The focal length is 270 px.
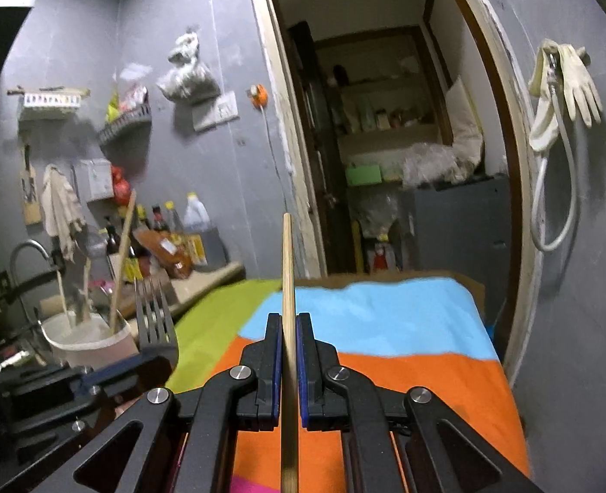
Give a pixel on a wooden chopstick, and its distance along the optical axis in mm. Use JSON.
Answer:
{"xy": [287, 265], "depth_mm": 156}

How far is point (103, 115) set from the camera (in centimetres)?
80.0

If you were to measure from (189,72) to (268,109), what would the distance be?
0.960 feet

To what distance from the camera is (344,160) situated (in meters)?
1.933

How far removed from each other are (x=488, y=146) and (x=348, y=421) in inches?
59.66

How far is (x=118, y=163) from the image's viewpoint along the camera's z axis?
904 millimetres

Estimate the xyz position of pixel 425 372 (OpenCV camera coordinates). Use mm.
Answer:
(134, 134, 242)

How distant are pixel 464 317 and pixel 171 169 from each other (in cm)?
95.9

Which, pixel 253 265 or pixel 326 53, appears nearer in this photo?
pixel 253 265

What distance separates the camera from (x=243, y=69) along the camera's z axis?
0.687 metres

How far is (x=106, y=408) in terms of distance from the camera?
0.264 feet

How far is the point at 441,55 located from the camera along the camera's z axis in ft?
4.254

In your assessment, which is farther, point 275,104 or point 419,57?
point 419,57

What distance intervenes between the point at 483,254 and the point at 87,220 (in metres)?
1.626

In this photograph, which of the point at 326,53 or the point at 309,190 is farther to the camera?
the point at 326,53

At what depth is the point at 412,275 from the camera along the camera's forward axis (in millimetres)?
462

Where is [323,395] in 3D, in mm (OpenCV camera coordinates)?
(7, 45, 72)

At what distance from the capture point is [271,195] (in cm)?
78.1
